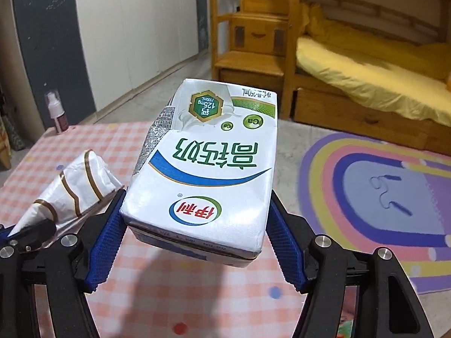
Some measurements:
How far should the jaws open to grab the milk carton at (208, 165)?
About 6.7cm.

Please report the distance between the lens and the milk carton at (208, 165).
About 11.8cm from the camera.

